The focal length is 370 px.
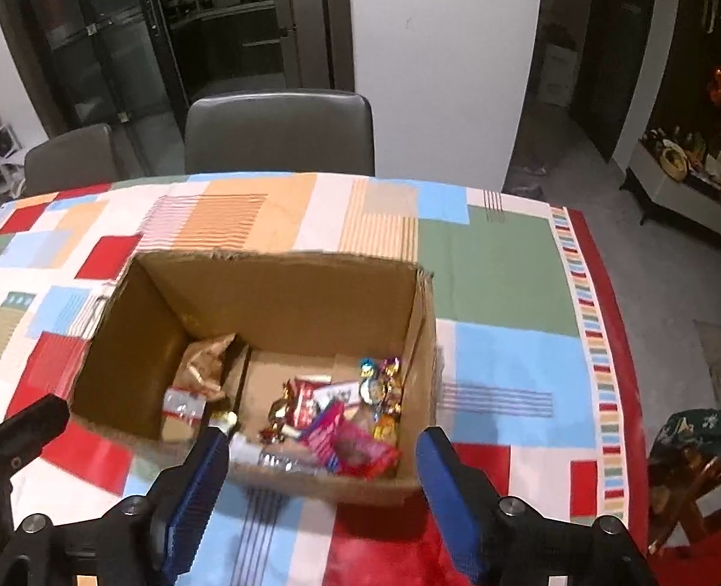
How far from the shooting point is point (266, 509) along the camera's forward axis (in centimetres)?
27.8

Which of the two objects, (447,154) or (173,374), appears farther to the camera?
(447,154)

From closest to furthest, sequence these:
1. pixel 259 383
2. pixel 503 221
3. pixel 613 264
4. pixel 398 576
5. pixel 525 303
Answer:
1. pixel 398 576
2. pixel 259 383
3. pixel 525 303
4. pixel 503 221
5. pixel 613 264

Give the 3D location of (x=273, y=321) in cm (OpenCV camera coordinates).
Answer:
(-7.8, 2.5, 32.2)

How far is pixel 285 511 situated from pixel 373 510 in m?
0.079

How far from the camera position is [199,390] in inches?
12.04

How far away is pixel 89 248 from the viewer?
19.74 inches

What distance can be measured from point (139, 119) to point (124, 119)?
7.8 cm

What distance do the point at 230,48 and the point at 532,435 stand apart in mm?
3555

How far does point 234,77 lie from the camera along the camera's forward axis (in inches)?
113.22

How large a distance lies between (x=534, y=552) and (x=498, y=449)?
0.286 m

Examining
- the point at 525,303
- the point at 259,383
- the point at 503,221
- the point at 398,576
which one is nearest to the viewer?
the point at 398,576

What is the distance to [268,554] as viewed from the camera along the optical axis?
9.91 inches

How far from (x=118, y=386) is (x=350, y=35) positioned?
122.0 centimetres

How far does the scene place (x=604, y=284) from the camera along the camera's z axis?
447 mm

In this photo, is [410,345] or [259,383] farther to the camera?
[259,383]

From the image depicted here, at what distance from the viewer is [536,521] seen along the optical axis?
7.1 centimetres

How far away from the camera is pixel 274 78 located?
276.5cm

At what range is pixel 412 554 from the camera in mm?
256

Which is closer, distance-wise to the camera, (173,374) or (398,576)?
(398,576)

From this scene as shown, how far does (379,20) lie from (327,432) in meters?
1.209

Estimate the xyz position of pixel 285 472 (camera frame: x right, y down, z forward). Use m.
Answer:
(-0.037, 0.091, 0.168)

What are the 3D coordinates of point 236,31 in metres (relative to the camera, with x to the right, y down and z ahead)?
(-0.992, -2.339, 2.510)
